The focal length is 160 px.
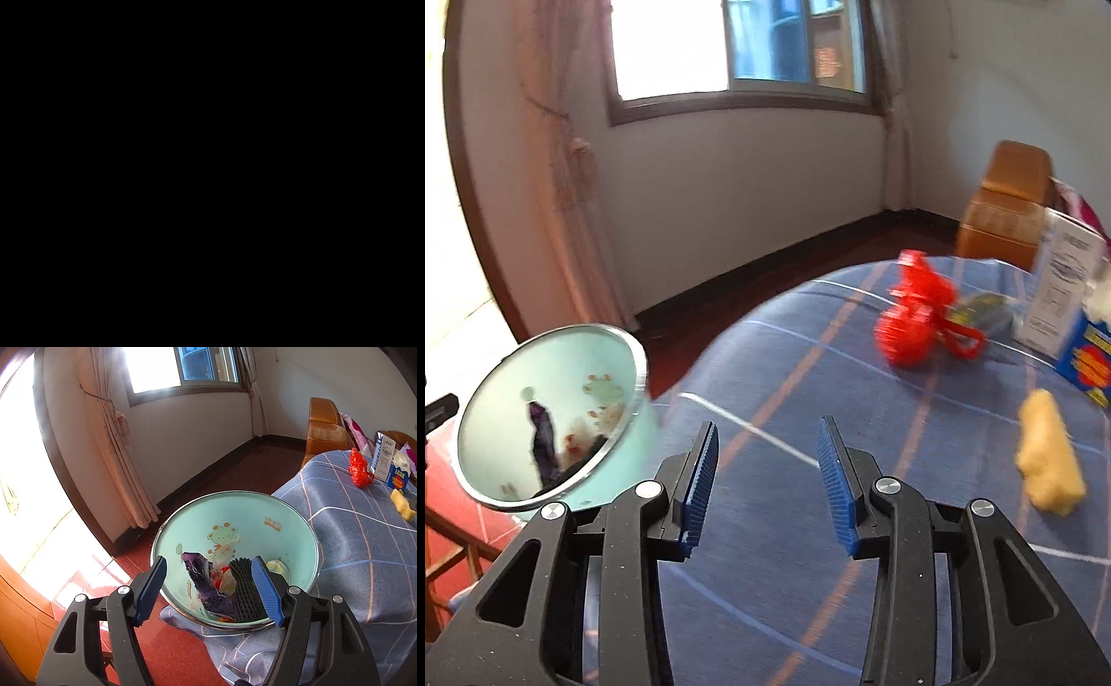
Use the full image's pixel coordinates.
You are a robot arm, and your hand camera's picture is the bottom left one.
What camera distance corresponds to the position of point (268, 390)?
168.5 cm

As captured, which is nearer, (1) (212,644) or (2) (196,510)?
(2) (196,510)

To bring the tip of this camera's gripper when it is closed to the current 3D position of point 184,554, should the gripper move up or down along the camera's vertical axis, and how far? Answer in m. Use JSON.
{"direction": "down", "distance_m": 0.025}

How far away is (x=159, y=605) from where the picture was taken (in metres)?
0.69

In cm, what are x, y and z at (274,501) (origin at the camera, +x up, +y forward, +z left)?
(2.6, 23.8, -10.3)

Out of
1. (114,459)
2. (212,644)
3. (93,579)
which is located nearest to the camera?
(212,644)

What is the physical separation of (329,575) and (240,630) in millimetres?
132

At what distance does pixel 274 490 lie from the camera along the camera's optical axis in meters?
1.28

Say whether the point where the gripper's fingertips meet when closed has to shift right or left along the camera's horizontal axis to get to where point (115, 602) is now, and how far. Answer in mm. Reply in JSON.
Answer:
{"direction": "left", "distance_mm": 44}

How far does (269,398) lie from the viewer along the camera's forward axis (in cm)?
177.5

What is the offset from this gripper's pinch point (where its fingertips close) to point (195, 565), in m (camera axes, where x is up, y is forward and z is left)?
(-0.039, 0.116, 0.021)

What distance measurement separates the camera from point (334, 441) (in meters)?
0.75

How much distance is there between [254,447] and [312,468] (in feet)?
6.89

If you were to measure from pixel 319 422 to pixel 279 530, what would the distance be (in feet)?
3.88

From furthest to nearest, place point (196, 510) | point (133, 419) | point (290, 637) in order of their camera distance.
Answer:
point (133, 419)
point (196, 510)
point (290, 637)

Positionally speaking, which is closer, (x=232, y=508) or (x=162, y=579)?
(x=162, y=579)

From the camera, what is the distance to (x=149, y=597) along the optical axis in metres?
0.08

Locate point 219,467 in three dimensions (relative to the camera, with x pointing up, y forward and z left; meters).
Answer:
(0.545, 1.668, -0.115)

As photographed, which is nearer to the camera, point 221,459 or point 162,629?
point 162,629

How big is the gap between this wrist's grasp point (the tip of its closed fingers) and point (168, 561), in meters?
0.10

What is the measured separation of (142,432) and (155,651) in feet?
3.97

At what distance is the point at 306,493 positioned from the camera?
24.3cm

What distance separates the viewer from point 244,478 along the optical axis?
4.866 ft

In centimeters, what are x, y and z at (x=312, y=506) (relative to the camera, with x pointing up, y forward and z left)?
(1.9, 21.7, -16.4)

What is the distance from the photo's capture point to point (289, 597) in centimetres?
6.7

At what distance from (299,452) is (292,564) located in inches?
87.15

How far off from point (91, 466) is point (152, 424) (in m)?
0.49
